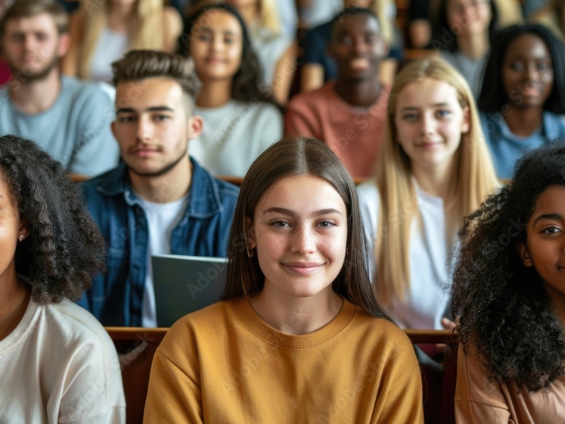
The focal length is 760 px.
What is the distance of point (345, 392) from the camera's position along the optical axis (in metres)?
1.42

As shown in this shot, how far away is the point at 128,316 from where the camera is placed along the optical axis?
7.30ft

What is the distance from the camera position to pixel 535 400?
4.69ft

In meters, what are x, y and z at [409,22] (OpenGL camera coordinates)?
(0.73, 1.09, -4.34)

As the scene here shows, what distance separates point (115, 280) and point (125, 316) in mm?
121

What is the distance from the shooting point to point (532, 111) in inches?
118

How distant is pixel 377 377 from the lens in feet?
4.64

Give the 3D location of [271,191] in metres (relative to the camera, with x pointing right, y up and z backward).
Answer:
(-0.02, 0.04, -1.47)

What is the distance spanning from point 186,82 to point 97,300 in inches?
30.6

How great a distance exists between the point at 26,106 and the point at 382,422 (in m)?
2.25

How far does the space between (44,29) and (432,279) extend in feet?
6.33

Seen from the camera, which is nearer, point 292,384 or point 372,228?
point 292,384

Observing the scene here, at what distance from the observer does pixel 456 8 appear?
3732 mm

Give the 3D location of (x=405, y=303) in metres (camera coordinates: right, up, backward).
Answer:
(0.36, -0.26, -2.20)

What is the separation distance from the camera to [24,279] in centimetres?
154

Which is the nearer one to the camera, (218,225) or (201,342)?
(201,342)

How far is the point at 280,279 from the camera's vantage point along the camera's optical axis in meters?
1.44

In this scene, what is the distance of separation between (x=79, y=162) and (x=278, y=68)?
1.10 m

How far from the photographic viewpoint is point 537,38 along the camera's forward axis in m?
2.98

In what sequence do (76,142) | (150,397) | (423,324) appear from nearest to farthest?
(150,397)
(423,324)
(76,142)

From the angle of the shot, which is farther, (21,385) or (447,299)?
(447,299)

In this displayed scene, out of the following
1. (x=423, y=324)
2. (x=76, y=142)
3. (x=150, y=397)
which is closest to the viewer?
(x=150, y=397)

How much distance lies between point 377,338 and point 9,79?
270cm
